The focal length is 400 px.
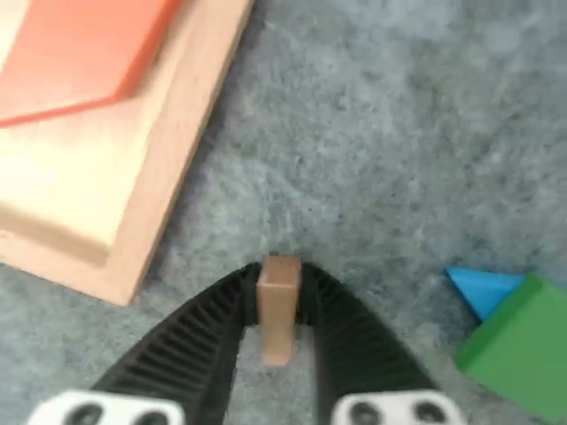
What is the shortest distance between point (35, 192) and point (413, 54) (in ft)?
0.346

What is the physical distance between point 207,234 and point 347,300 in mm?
44

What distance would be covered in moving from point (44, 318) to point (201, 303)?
0.056 m

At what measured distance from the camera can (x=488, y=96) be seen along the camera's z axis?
0.106m

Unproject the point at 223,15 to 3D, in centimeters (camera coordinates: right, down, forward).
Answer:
(-1.5, -4.4, 9.0)

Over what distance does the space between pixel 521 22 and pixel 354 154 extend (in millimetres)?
52

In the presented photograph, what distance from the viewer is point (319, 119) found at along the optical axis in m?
0.107

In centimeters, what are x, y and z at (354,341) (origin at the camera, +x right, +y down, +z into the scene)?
(1.4, 3.0, 9.3)

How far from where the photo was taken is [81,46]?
0.091m

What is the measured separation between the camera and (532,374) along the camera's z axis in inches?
4.45

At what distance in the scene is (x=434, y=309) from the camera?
0.411 ft

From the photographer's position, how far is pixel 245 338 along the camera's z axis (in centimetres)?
12.6

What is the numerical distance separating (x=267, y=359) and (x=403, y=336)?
0.044 metres

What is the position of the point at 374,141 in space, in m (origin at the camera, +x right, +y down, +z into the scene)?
(0.022, -0.020, 0.109)

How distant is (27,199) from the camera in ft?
0.354

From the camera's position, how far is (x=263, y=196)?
112 millimetres

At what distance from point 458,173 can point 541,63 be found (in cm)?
3.4

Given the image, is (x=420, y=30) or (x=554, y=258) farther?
(x=554, y=258)

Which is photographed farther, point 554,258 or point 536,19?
point 554,258

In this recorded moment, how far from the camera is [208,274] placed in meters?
0.119
